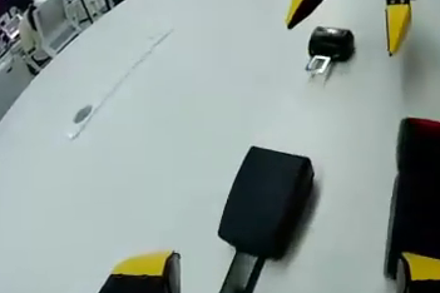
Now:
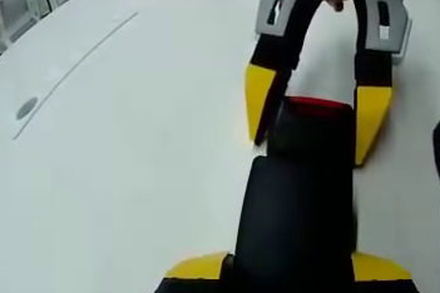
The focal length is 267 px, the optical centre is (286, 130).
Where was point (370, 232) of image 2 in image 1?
[333, 204]
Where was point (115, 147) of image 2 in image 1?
[162, 143]
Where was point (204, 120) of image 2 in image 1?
[227, 123]
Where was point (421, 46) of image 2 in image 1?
[414, 52]
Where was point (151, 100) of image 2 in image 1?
[188, 108]
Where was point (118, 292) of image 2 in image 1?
[159, 240]
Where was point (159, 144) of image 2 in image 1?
[194, 141]
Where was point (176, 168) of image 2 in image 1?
[205, 157]
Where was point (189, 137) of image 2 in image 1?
[215, 135]
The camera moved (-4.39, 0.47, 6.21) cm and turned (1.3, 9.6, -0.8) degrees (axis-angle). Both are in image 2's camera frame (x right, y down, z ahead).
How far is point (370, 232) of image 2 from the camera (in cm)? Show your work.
Match in image 1: (333, 204)
Lens distortion: too large to triangulate
Depth ≈ 13.4 cm
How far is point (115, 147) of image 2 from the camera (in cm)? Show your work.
Match in image 1: (162, 143)
Lens distortion: too large to triangulate
Depth ≈ 17.5 cm
